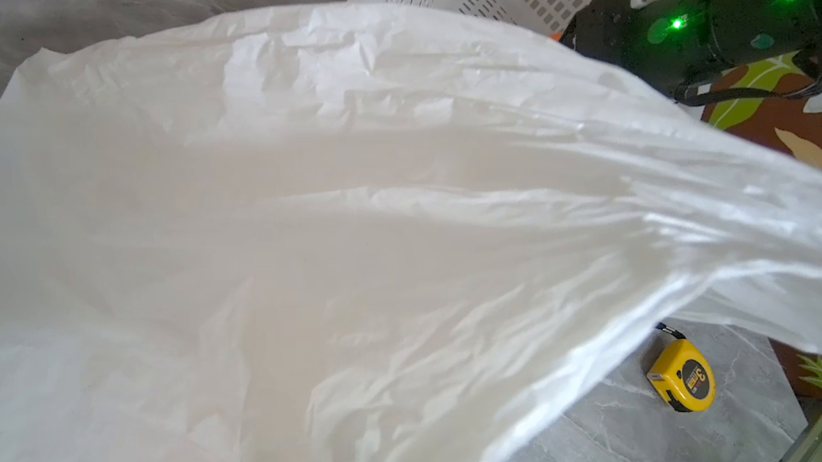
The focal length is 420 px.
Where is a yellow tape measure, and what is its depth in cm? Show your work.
Pixel: (680, 376)
Endpoints: (657, 391), (699, 350)
Apparent span = sqrt((699 - 657)^2 + (391 - 350)^2) = 59 px
True span ≈ 5.9 cm
Depth = focal length * true span / apparent span = 420 * 5.9 / 59 = 42.0 cm
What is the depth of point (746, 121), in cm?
51.1
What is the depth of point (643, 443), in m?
0.399
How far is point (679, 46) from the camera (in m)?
0.273
